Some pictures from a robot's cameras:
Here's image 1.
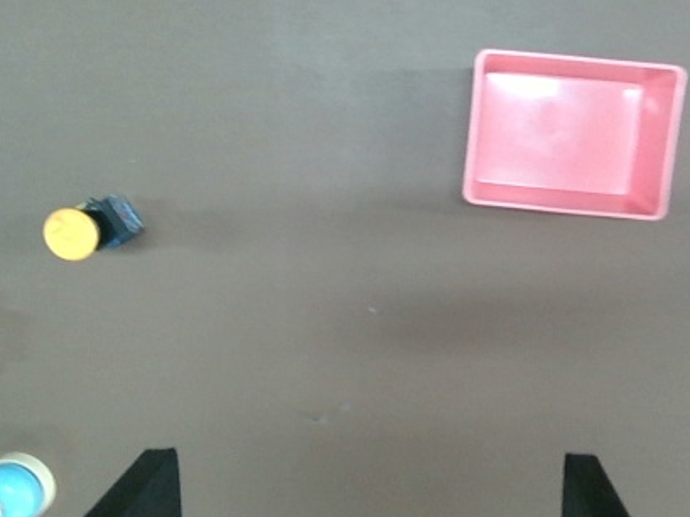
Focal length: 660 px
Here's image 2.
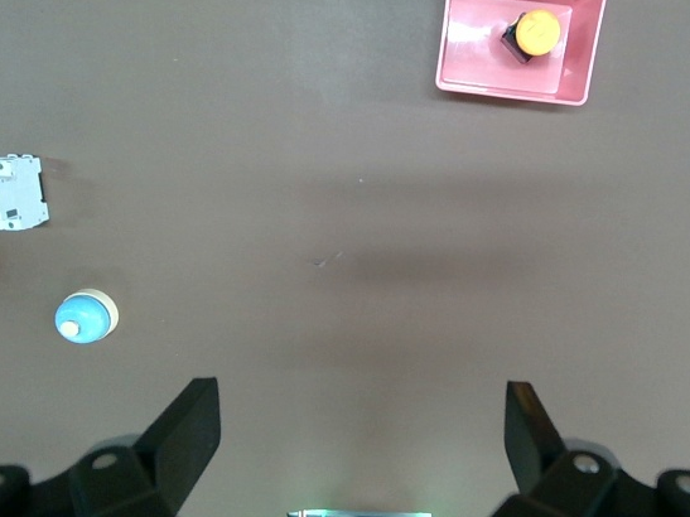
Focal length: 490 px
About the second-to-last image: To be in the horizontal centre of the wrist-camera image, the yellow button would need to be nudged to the right.
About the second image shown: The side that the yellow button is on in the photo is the right.
